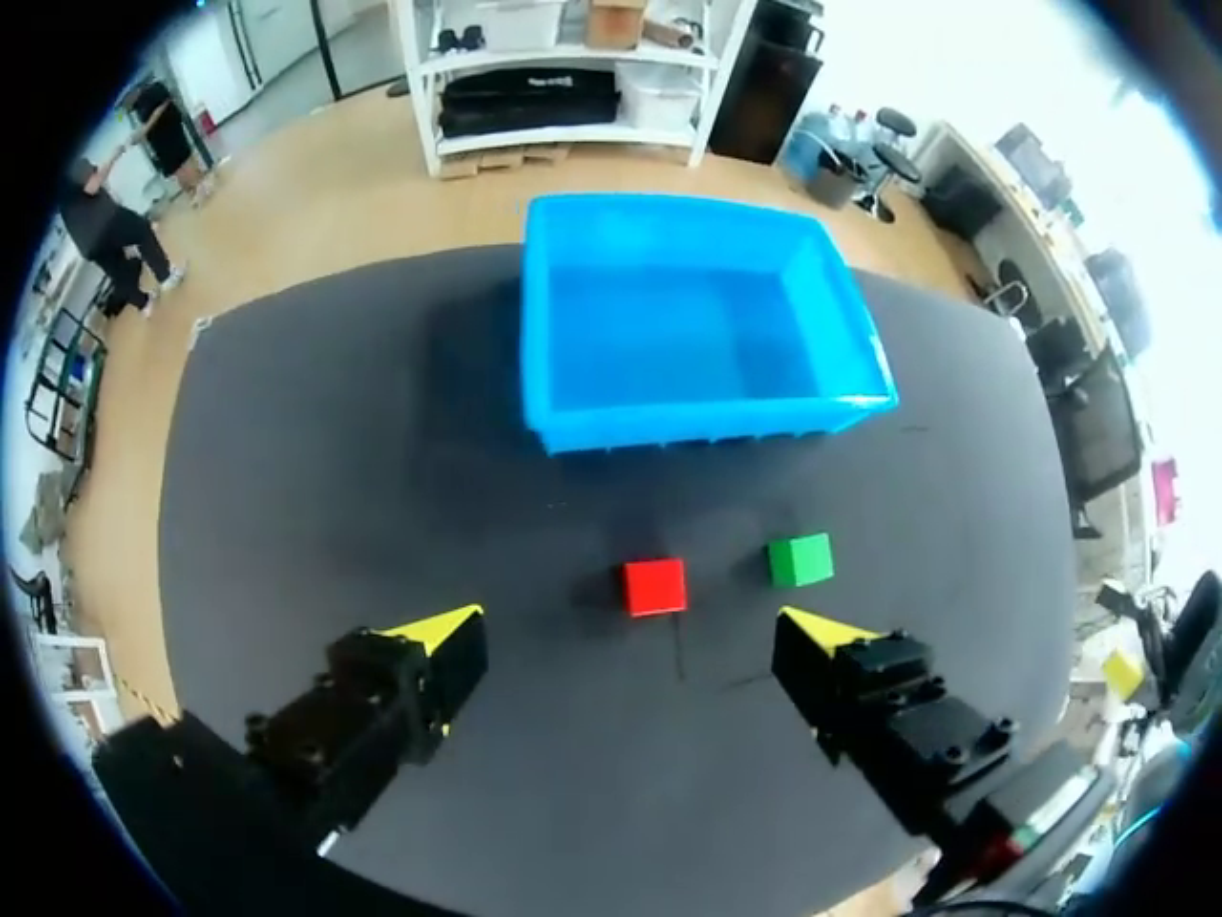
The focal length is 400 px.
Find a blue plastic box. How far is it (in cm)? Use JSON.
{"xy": [684, 316], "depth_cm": 28.7}
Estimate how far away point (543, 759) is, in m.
0.199
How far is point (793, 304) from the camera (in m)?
0.306
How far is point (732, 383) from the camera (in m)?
0.279
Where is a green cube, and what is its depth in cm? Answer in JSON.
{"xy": [799, 562], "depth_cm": 22.4}
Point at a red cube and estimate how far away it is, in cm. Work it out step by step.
Position in the image: (655, 587)
Opposite edges: (627, 590), (684, 584)
Size in the image = sqrt((684 - 627)^2 + (590 - 584)^2) = 57 px
Actual size: about 3.1 cm
Distance from the camera = focal length * actual size / size in the image = 400 * 3.1 / 57 = 21.8 cm
